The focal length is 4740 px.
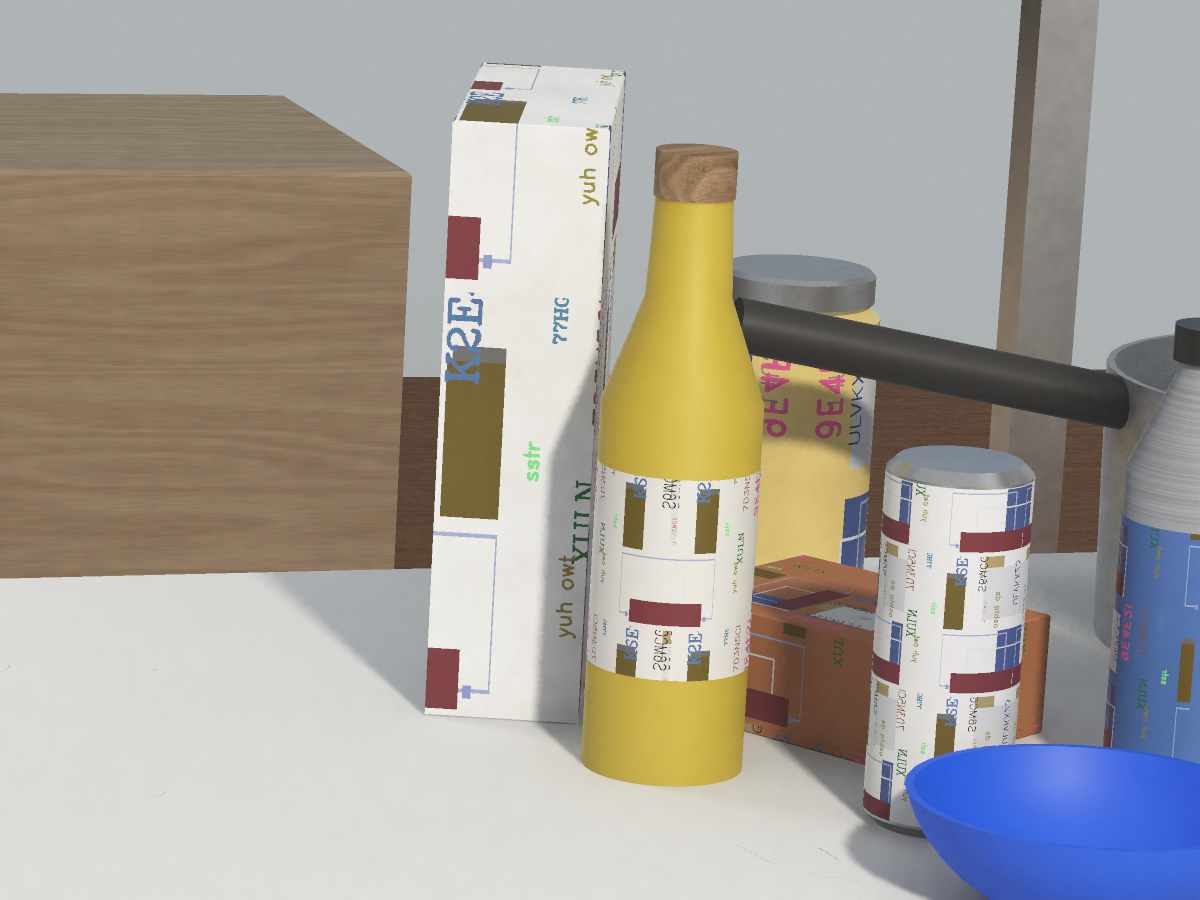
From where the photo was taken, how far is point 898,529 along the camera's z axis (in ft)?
5.487

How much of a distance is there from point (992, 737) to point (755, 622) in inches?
5.88

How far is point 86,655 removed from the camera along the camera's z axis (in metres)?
1.872

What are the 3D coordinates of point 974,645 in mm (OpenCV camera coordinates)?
(132, 69, 1671)

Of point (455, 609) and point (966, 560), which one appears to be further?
point (455, 609)

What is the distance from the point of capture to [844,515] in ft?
6.628

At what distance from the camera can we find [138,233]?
4.417m

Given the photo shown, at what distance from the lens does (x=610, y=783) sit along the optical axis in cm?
173.6

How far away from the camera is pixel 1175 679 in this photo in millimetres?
1724

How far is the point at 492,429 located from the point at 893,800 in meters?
0.220

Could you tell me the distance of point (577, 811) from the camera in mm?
1699

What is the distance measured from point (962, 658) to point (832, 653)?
0.384ft

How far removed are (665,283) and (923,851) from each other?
225 mm

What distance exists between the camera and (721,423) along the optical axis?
5.612 ft

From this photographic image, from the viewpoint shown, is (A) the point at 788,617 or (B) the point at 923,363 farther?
(B) the point at 923,363

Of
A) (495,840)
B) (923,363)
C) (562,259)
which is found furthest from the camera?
(923,363)

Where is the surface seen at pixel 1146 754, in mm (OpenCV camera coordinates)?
(193, 107, 1672)
